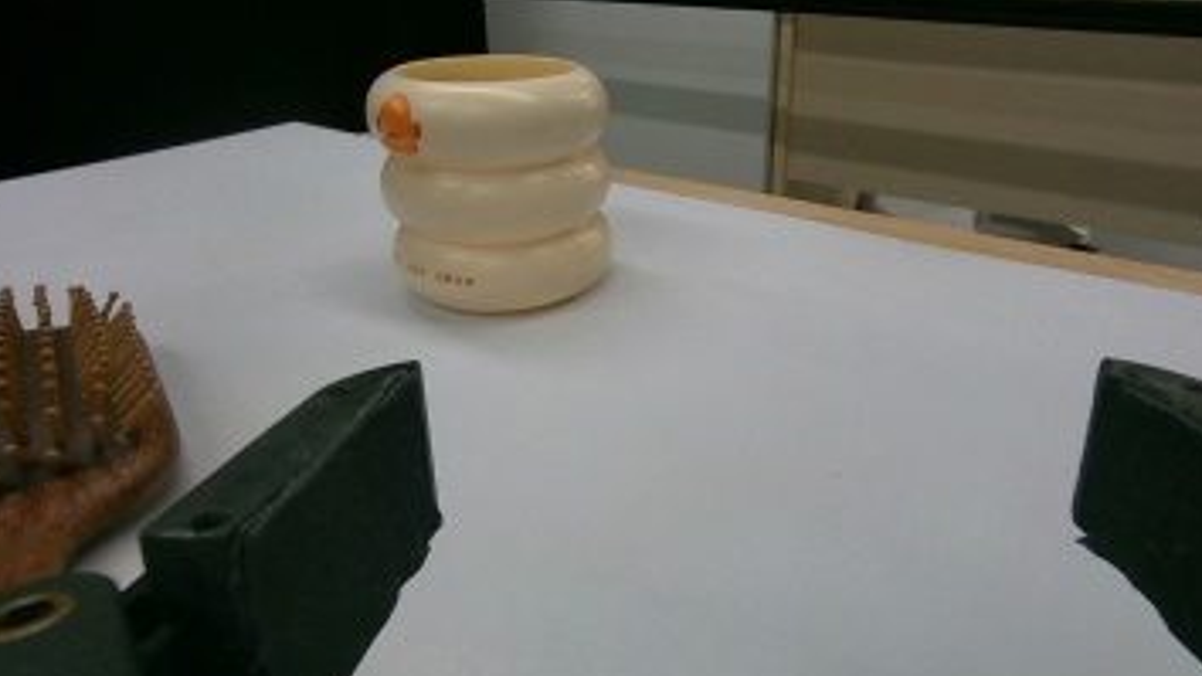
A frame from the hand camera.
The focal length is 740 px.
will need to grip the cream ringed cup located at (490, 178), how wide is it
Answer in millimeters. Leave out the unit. 97
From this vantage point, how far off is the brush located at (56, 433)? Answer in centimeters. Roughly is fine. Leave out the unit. 21
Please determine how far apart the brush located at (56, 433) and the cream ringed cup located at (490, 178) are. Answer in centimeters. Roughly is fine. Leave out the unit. 16
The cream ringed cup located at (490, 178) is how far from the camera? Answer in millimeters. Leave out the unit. 301
